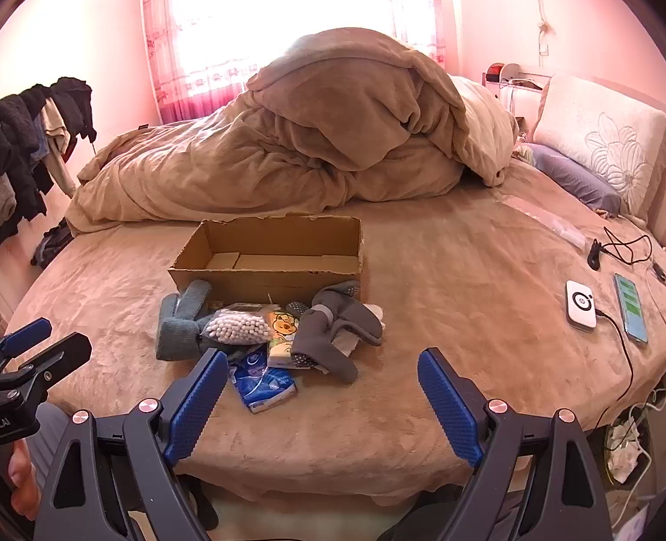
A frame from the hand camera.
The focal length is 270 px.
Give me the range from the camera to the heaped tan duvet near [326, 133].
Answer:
approx. 421 mm
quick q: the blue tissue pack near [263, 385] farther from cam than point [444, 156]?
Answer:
no
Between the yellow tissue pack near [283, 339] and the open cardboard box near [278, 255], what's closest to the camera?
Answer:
the yellow tissue pack
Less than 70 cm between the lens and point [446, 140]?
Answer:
yes
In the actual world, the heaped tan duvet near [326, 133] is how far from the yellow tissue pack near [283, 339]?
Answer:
approx. 344 mm
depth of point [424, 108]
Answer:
approx. 428 mm
